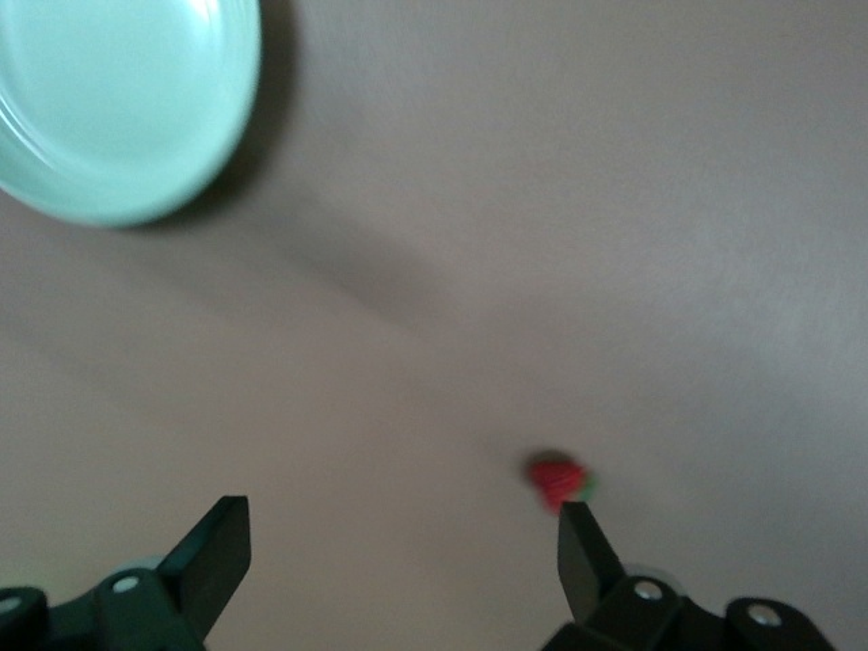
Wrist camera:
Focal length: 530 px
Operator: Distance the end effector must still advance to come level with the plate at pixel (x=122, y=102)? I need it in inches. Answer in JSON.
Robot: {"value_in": 5.3}
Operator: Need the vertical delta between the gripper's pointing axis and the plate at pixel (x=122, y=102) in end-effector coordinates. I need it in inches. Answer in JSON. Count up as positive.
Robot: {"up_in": 6.9}
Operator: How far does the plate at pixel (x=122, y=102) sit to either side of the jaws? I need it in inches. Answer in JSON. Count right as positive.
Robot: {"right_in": -6.4}
